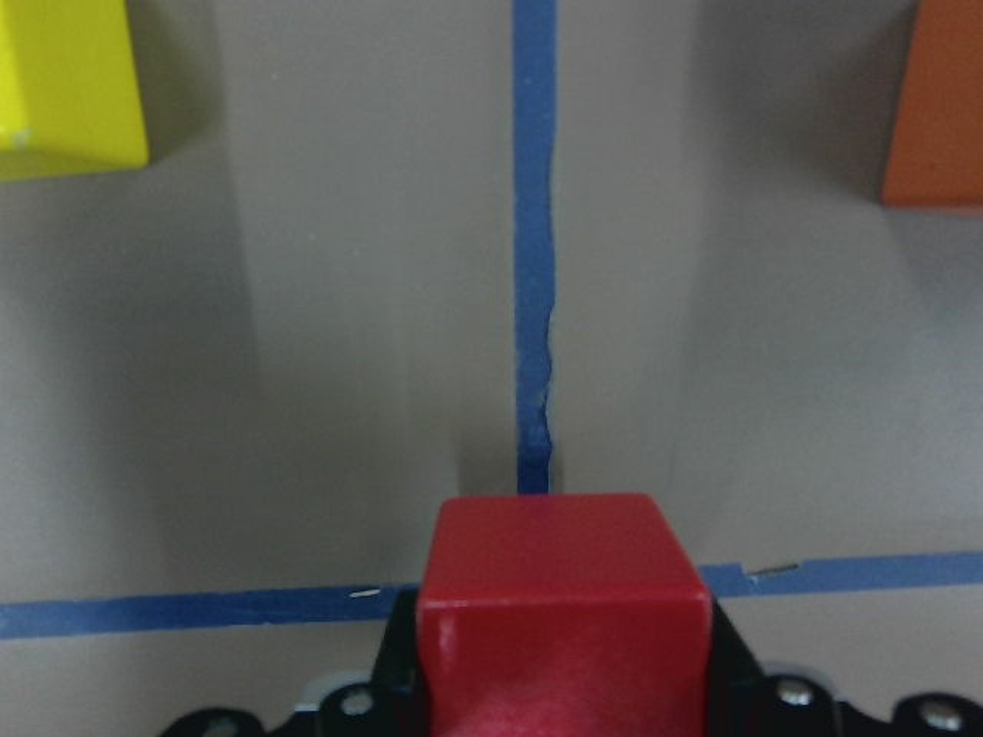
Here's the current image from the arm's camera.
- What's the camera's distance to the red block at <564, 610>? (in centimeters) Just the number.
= 11.8
